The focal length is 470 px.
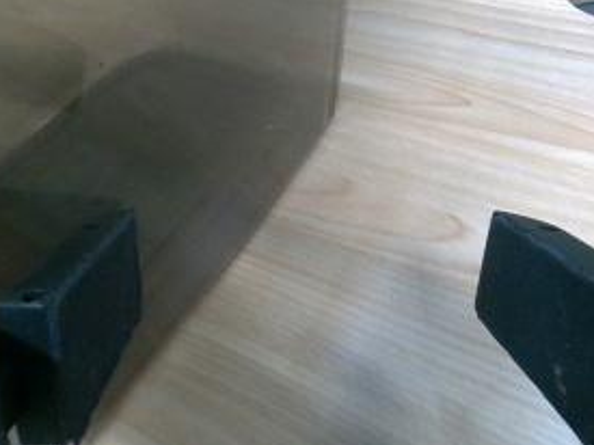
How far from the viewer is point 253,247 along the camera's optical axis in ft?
0.536

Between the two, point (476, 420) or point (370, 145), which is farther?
point (370, 145)

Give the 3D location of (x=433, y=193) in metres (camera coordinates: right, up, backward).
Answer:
(0.048, 0.010, -0.171)

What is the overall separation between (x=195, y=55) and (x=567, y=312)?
93mm

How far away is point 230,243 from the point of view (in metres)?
0.158

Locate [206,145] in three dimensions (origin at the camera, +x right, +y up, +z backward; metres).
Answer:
(-0.025, 0.021, -0.128)

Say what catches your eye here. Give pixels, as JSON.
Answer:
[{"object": "box wall", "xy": [74, 122]}]

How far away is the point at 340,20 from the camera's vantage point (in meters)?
0.168

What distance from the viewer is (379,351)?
0.453 ft

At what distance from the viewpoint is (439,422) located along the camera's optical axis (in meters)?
0.126

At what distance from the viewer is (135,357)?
0.447 ft

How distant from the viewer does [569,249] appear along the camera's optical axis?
3.27 inches

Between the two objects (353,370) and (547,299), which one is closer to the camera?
(547,299)

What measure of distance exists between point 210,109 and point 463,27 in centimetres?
16.0

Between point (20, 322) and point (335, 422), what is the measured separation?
3.60 inches

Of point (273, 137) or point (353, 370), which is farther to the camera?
point (273, 137)

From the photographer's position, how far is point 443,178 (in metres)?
0.175

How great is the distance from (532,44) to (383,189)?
10.9cm
